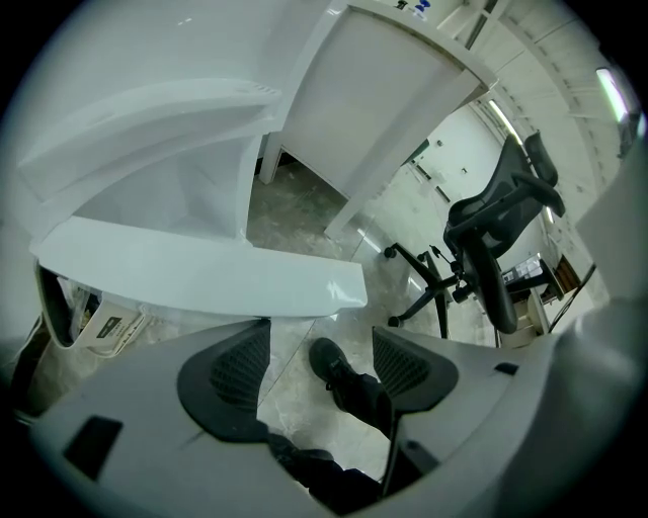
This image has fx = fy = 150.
> In three-dimensional space, how far apart are point (376, 212) and point (324, 296)? Reply in plain English.
Between point (376, 212) and point (324, 296), the distance is 106cm.
> Measure the straight-line distance from point (270, 225) to point (409, 170). Reply in plain English.
Straight-line distance, point (270, 225) to point (409, 170): 361cm.
> What's the range from the camera to point (270, 225)? Reply in plain English.
Point (270, 225) has a depth from the camera of 58cm.
> How far from the camera would you say point (409, 170) is? Reply in plain English.
The estimated depth of point (409, 170) from the camera is 291cm.
> At what distance from the camera does point (324, 296) appear? Reply in plain English.
The camera sees point (324, 296) at a depth of 9cm.
> In this picture, how far from the camera is point (310, 212)? Reply in plain English.
Point (310, 212) lies at roughly 71cm from the camera.
> Checking: how far is point (376, 212) from my camera right now? Reply in plain English.
The distance from the camera to point (376, 212) is 103cm.
